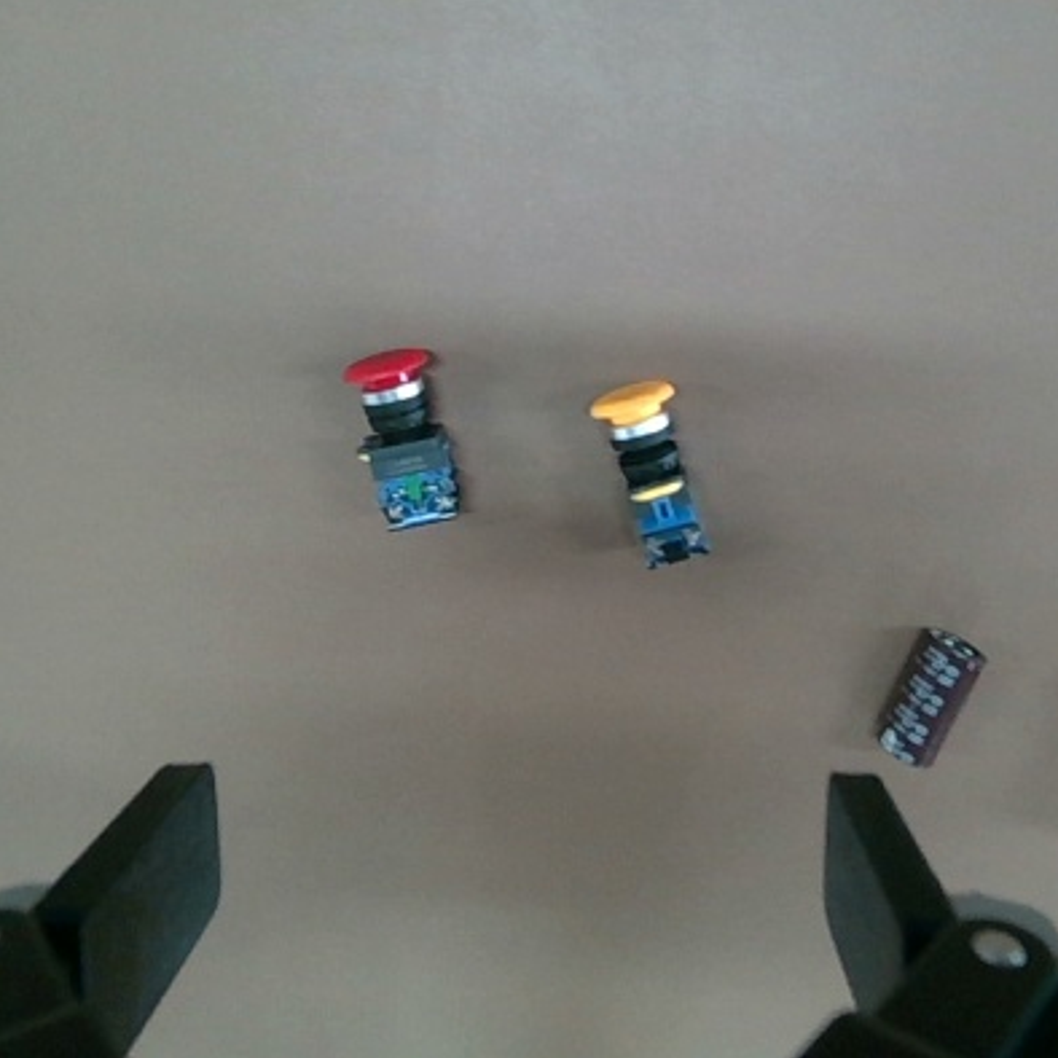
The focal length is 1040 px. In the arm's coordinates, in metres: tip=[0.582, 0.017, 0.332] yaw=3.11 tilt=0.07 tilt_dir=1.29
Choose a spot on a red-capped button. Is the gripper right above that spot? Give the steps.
Red-capped button: at (388, 369)
Where the gripper would land: (582, 417)
Offset right in the image ≈ -0.085 m
Offset up in the image ≈ 0.027 m
Image right, in the arm's axes = (cos(yaw), sin(yaw)) = (cos(3.11), sin(3.11)) = (-1.000, 0.032)
Image up, in the arm's axes = (-sin(yaw), cos(yaw)) = (-0.032, -1.000)
Move = offset right · image right + offset up · image up = -0.085 · (-1.000, 0.032) + 0.027 · (-0.032, -1.000) = (0.084, -0.030) m
New position = tip + move = (0.582, 0.017) + (0.084, -0.030) = (0.666, -0.013) m
Length of the move = √(0.084² + (-0.030)²) = 0.089 m
Lined up (within 0.02 m)? 0.089 ≥ 0.02, so no
